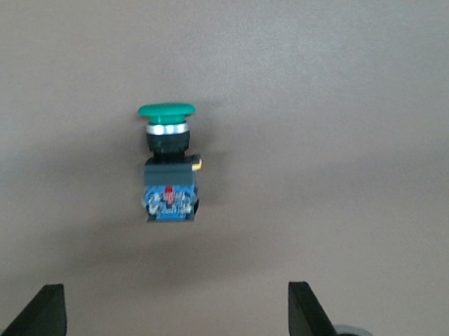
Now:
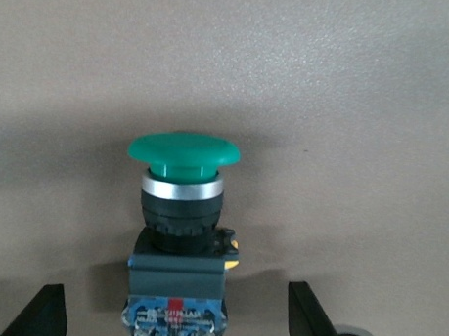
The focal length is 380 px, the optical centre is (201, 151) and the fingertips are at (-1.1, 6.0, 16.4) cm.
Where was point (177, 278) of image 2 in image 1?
[169, 175]
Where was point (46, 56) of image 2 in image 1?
[80, 58]
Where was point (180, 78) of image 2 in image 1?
[163, 73]
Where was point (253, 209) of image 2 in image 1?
[210, 142]
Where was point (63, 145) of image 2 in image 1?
[101, 115]
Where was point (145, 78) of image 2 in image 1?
[143, 75]
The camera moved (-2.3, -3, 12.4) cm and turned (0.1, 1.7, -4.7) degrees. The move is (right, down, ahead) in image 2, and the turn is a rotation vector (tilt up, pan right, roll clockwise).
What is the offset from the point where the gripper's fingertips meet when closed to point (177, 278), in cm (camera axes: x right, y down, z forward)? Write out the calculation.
In image 1: (169, 175)
Lens distortion: small
Without the rotation = (169, 175) rotated by (-0.1, -1.7, 4.7) degrees = (156, 173)
Shift in y = 173 - 278 = -105 px
Pixels from centre = 173 - 151 = 22 px
Depth = (focal length * move down - pixels from centre * move ahead) / shift = (380 * (-3) - 22 * 12.4) / (-105) = (-1140 - 272.8) / (-105) = -1412.8 / (-105) = 13.5 cm
Right of the camera = (x - centre x) * depth / focal length = (177 - 201) * 13.5 / 380 = -0.9 cm
Down from the camera = (y - centre y) * depth / focal length = (278 - 151) * 13.5 / 380 = 4.5 cm
Offset = (right, down, depth) - fingertips = (-0.9, 4.5, 13.5) - (-1.1, 6.0, 16.4) = (0.2, -1.5, -2.9) cm
Would the fingertips close on that exact spot? no
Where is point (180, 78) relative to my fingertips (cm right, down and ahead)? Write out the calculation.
In image 1: (163, 73)
Lens distortion: small
Without the rotation = (163, 73) rotated by (-0.1, -1.7, 4.7) degrees = (158, 70)
Shift in x = 158 - 180 = -22 px
Pixels from centre = 158 - 201 = -43 px
Depth = (focal length * move right - pixels from centre * move ahead) / shift = (380 * (-2.3) - (-43) * 12.4) / (-22) = (-874 - (-533.2)) / (-22) = -340.8 / (-22) = 15.5 cm
Right of the camera = (x - centre x) * depth / focal length = (180 - 201) * 15.5 / 380 = -0.9 cm
Down from the camera = (y - centre y) * depth / focal length = (78 - 151) * 15.5 / 380 = -3.0 cm
Offset = (right, down, depth) - fingertips = (-0.9, -3.0, 15.5) - (-1.1, 6.0, 16.4) = (0.2, -9.0, -0.9) cm
Would the fingertips close on that exact spot? no
